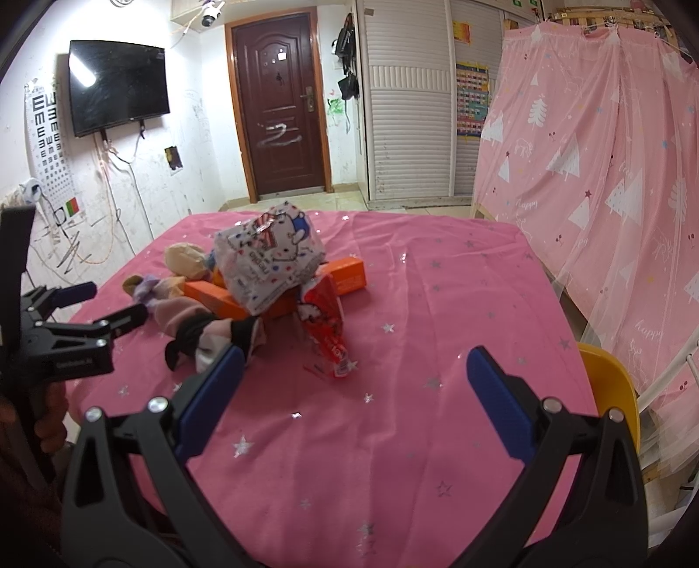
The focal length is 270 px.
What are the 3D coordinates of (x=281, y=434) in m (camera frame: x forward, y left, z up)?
(0.133, 0.043, -0.092)

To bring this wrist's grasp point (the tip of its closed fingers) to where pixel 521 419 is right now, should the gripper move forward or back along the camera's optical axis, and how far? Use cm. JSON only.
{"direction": "back", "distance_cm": 6.8}

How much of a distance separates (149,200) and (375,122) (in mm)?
1731

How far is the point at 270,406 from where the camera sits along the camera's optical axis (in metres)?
0.149

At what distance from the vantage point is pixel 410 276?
255 mm

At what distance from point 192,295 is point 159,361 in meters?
0.069

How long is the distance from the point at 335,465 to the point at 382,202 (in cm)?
228.3

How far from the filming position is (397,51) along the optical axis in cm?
149.6

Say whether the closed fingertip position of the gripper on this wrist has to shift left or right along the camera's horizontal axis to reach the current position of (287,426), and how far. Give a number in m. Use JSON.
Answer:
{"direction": "left", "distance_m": 0.041}

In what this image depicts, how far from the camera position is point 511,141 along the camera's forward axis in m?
1.217

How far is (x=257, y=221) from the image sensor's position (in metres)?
0.176

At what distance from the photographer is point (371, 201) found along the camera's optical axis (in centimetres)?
226.1

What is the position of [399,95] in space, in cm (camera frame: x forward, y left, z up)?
(172.0, -34.6, 139.2)

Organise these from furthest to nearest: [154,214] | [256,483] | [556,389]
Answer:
1. [154,214]
2. [556,389]
3. [256,483]

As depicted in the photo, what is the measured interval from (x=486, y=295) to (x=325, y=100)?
2642 mm

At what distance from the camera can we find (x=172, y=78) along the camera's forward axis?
1.319 m

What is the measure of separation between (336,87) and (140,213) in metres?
2.028

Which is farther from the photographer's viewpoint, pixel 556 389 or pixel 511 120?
pixel 511 120

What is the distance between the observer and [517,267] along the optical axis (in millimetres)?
256

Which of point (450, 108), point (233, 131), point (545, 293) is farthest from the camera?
point (233, 131)

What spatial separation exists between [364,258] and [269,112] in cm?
269.2

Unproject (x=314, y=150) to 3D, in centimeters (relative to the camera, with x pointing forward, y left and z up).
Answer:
(252.9, 41.8, 128.3)

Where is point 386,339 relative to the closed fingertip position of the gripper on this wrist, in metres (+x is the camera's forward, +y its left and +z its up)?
(0.065, -0.022, -0.011)

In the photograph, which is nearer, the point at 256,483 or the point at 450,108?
the point at 256,483

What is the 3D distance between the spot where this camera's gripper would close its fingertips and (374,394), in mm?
47

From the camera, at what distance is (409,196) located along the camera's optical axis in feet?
7.400
